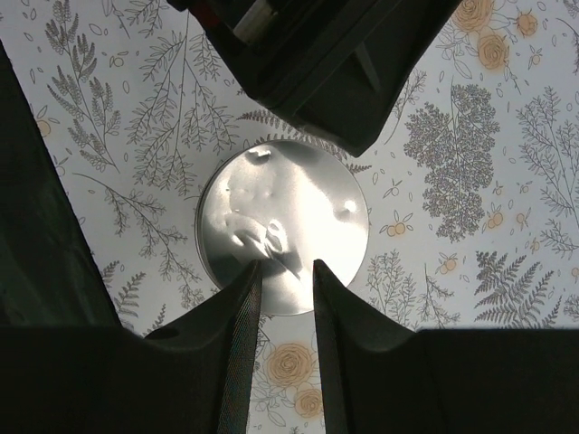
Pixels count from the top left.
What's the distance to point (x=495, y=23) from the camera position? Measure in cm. 28.8 cm
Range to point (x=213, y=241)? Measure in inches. 6.3 in
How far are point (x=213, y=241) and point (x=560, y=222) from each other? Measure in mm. 334 mm
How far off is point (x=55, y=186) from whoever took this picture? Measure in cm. 24.0 cm
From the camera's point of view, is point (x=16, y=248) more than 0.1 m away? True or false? True
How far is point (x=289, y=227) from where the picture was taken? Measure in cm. 16.7 cm
